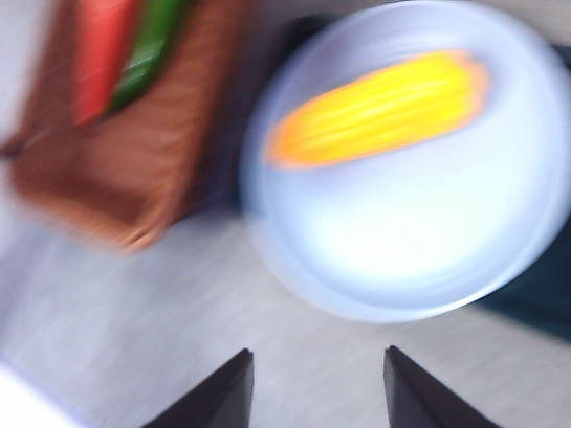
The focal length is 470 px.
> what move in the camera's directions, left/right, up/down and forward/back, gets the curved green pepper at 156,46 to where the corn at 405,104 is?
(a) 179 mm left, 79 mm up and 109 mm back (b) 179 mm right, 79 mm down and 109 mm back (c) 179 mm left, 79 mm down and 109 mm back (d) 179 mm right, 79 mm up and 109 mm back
b
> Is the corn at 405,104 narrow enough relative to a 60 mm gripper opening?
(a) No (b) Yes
b
